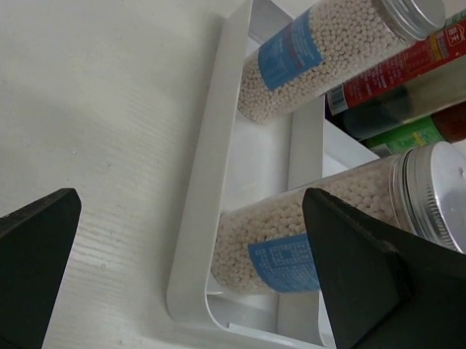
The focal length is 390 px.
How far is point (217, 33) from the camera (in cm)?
34.4
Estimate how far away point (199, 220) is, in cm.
23.3
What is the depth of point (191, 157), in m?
0.28
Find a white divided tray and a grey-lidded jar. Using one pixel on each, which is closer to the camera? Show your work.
White divided tray: pixel (246, 163), depth ≈ 31.0 cm
Grey-lidded jar: pixel (389, 8), depth ≈ 21.8 cm
Depths: 21.8 < 31.0
Closer to the camera: grey-lidded jar
